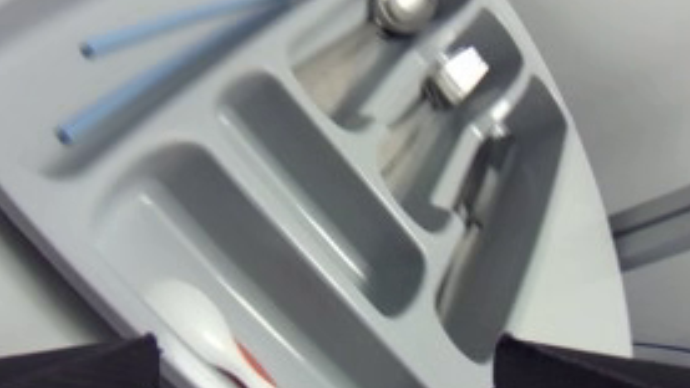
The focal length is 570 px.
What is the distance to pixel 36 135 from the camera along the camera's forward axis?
0.646ft

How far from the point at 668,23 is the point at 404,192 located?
0.52 m

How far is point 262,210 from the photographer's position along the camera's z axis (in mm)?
213

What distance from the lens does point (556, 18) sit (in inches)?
26.56

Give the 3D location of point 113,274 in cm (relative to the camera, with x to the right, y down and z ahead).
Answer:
(-7.5, 2.6, 17.1)

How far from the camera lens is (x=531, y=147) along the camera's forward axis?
42.9cm

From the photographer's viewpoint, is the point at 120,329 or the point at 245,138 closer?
the point at 120,329

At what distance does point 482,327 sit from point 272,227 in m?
0.14

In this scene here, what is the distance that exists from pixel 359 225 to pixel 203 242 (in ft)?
0.25

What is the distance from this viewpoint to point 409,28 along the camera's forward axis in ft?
1.28

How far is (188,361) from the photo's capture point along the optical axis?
17.9 cm

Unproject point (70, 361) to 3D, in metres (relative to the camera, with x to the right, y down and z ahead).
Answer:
(-0.038, 0.023, 0.070)

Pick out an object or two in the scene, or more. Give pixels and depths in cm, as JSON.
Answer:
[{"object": "drawer organizer", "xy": [305, 195], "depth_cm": 26.4}]

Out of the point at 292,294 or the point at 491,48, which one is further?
the point at 491,48

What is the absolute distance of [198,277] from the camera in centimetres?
22.4

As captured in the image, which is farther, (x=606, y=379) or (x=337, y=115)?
(x=337, y=115)

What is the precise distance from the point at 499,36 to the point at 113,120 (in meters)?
0.30

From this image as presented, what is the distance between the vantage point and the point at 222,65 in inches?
8.64
